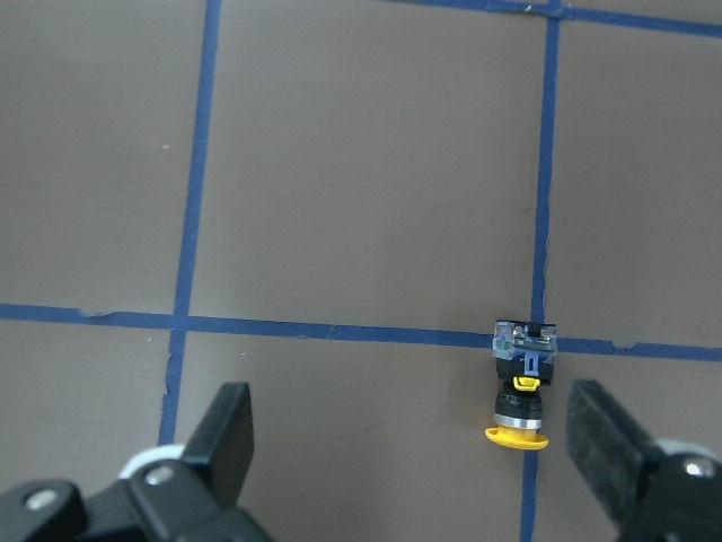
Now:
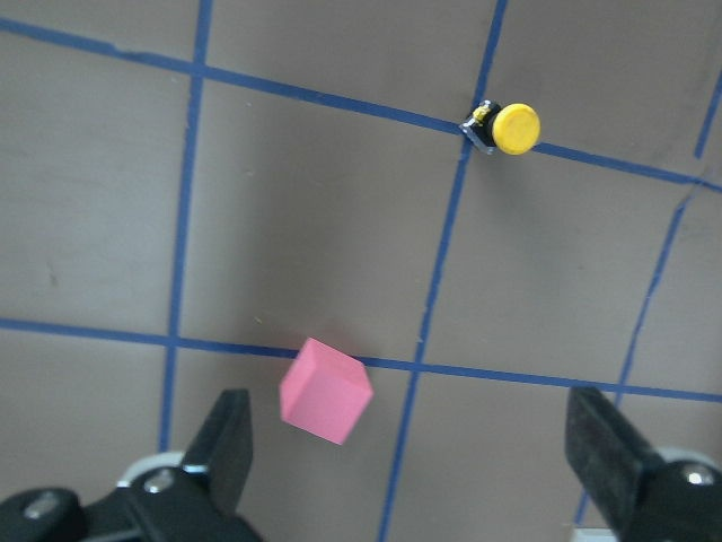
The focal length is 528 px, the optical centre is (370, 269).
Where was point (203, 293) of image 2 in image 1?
out of view
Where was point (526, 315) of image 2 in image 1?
out of view
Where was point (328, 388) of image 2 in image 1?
out of view
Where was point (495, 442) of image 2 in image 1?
out of view
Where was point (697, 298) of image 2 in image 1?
out of view
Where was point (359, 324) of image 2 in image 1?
out of view
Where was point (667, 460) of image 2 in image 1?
on the gripper
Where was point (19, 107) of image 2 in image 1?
out of view
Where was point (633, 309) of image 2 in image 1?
out of view
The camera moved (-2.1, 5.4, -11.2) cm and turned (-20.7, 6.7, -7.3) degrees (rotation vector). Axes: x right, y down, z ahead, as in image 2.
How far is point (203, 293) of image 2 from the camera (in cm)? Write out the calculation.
Match in image 1: out of view, so can't triangulate
Depth ≈ 47.9 cm
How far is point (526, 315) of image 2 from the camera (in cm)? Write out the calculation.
Match in image 1: out of view, so can't triangulate
Depth ≈ 54.6 cm
